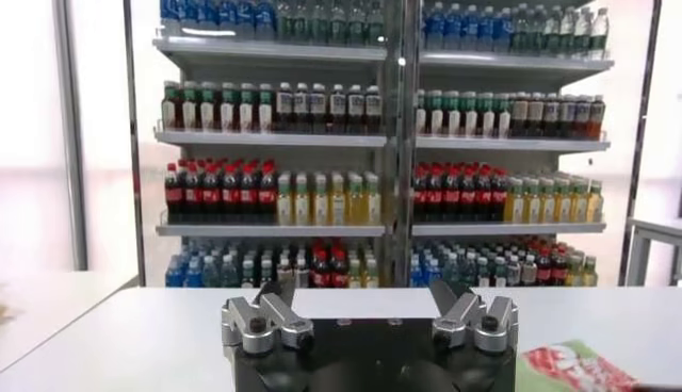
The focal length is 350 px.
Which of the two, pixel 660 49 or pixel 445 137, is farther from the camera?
pixel 660 49

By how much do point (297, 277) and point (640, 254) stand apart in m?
1.341

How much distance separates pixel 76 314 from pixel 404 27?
127.8 cm

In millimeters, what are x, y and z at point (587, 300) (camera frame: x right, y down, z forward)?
(430, 178, 612)

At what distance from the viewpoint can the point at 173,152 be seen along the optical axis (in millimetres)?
1712

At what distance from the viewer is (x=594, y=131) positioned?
1530 millimetres

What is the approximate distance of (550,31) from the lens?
1.483 meters

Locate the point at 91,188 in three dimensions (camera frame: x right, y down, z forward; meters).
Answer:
(-1.401, -0.065, 1.917)

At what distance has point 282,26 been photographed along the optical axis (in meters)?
1.348

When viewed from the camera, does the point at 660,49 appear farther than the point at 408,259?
Yes

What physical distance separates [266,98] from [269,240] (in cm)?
64.1

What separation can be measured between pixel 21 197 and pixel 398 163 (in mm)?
1843

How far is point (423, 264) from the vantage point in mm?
1530

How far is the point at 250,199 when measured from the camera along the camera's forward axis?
1.365 metres

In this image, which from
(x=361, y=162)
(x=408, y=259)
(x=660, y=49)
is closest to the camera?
(x=408, y=259)

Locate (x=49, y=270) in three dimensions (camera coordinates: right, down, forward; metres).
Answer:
(-1.551, 0.369, 1.821)

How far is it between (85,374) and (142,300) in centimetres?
17.8

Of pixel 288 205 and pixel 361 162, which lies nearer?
pixel 288 205

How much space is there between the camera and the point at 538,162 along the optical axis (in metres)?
1.834

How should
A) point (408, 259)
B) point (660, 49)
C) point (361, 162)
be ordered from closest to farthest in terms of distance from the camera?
point (408, 259)
point (361, 162)
point (660, 49)

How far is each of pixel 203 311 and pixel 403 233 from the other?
0.927 metres

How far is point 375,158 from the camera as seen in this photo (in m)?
1.641

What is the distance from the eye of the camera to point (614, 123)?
66.50 inches
